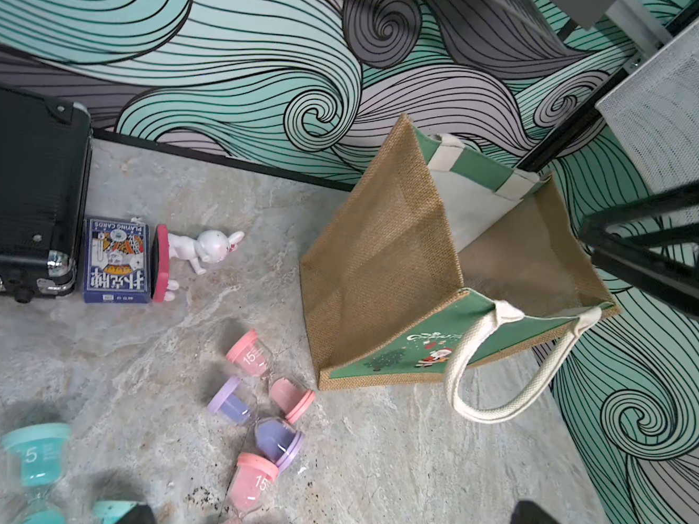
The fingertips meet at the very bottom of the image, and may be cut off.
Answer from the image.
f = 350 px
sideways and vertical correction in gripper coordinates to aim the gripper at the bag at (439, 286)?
8.9 centimetres to the right / 2.4 centimetres down

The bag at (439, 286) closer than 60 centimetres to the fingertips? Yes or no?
Yes

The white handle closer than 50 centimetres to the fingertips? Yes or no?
Yes

